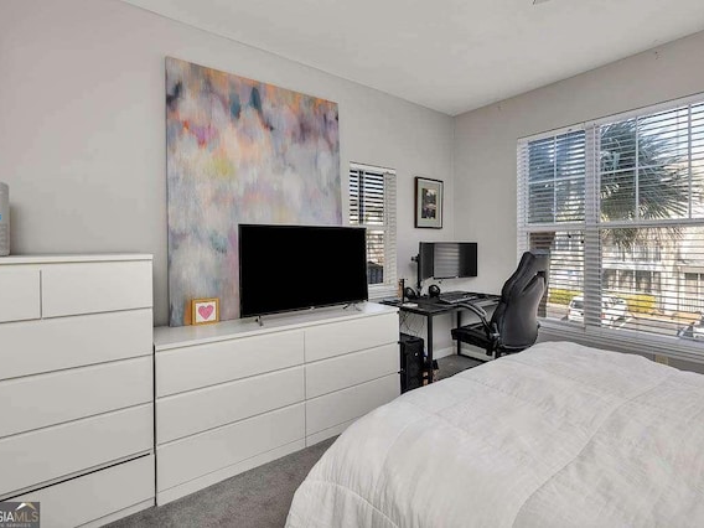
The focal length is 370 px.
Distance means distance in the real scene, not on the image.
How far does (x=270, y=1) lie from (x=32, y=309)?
207cm

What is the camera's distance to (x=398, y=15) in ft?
7.82

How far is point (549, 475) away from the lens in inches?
37.7

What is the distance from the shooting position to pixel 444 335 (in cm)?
412

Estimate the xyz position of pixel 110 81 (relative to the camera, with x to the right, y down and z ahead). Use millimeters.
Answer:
(-1409, -1070, 2214)

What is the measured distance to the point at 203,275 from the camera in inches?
98.8

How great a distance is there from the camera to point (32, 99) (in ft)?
6.62

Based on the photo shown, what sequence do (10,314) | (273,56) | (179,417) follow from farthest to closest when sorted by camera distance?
(273,56) > (179,417) > (10,314)

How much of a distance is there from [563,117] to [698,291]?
177cm

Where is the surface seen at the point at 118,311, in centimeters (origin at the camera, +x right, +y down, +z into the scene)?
(-113, 23, 182)

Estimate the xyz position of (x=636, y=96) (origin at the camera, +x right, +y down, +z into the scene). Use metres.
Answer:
(2.22, -1.31, 2.88)

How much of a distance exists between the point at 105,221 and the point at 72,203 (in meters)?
0.18

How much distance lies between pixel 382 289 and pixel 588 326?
1.83 meters

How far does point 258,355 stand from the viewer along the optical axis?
2.23m

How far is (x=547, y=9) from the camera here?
7.58ft

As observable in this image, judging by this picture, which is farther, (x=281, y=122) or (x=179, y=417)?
(x=281, y=122)

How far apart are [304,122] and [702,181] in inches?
116

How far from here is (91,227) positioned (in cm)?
217

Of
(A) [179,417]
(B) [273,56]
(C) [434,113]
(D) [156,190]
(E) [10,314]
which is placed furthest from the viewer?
(C) [434,113]

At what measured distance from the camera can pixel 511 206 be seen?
12.4 feet

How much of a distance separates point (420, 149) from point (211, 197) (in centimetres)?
228

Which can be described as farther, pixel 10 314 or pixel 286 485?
pixel 286 485

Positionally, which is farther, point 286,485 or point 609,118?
point 609,118
